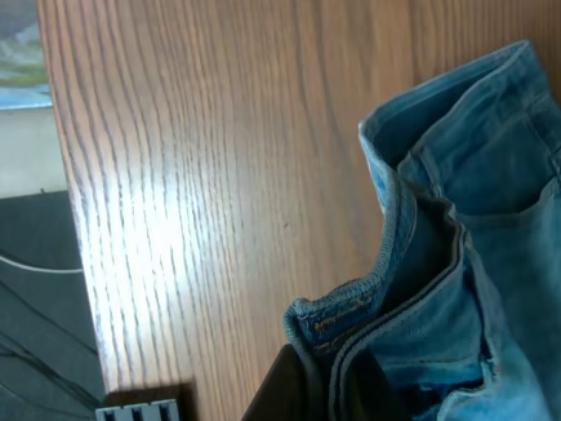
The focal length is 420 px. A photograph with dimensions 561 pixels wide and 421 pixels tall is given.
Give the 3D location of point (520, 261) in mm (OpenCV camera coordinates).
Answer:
(174, 37, 285)

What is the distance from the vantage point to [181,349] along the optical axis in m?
0.333

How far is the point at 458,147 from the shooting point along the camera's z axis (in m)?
0.276

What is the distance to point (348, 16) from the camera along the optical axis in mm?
301

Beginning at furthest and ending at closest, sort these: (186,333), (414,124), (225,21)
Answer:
(186,333)
(225,21)
(414,124)

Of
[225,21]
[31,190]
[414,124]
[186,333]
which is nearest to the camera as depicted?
[414,124]

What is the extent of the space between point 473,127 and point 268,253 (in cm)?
17.4

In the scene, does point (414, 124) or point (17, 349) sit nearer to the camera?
point (414, 124)

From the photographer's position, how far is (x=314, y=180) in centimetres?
31.5

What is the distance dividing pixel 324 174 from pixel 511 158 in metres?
0.135

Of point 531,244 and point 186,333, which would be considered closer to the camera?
point 531,244

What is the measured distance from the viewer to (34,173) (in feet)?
3.837

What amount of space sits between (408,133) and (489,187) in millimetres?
72

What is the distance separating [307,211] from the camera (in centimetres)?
31.8

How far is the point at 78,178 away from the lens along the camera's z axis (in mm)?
320

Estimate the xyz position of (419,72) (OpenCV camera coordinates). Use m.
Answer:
(0.104, -0.102, 0.303)

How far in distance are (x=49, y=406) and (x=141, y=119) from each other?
123.9 centimetres

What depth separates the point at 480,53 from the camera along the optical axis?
0.300m

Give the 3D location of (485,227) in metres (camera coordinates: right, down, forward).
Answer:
(0.146, 0.012, 0.283)

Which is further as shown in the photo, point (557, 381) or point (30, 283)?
point (30, 283)

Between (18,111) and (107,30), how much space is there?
1.018 meters

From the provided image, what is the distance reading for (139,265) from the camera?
32.6 centimetres

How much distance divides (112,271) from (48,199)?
3.203 ft
